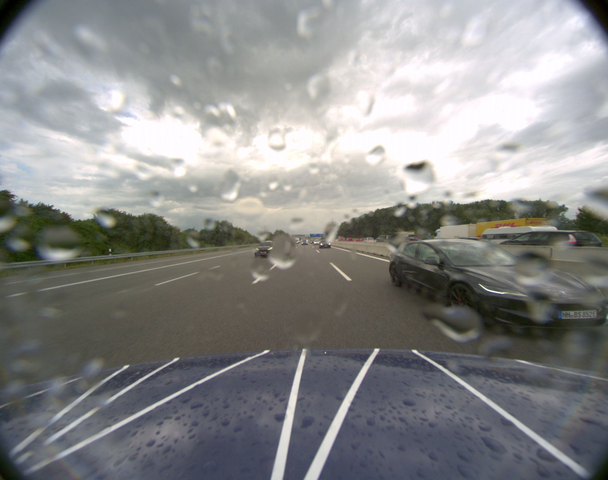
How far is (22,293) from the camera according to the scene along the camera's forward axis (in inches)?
312

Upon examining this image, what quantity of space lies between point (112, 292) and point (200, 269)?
5.72 meters

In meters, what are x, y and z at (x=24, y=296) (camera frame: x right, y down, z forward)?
(-9.86, 1.89, 7.49)

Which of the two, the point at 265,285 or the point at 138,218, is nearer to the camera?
the point at 265,285

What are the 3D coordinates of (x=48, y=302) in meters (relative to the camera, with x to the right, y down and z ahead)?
(-7.92, 1.85, 6.58)

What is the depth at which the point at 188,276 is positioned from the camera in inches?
431

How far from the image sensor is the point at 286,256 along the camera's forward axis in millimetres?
21586

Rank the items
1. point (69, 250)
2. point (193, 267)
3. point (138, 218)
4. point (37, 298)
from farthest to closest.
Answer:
point (138, 218), point (69, 250), point (193, 267), point (37, 298)

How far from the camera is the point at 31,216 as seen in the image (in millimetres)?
23830

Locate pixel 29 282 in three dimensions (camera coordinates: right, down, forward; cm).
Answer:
(-1382, 199, 1069)

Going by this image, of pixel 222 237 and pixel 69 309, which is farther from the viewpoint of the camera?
pixel 222 237

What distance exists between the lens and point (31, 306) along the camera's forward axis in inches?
245

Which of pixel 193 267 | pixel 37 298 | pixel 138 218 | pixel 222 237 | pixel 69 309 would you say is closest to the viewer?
pixel 69 309

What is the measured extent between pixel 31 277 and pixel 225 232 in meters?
55.9

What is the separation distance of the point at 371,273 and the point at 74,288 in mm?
12184

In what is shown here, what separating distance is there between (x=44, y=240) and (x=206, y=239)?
1763 inches

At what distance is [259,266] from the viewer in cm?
1395

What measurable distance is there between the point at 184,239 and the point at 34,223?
24.5 meters

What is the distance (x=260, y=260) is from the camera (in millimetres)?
17905

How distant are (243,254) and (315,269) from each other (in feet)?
54.1

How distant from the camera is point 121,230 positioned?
35.0 m

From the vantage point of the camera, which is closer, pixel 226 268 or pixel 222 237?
pixel 226 268

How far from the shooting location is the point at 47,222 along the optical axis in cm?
2443
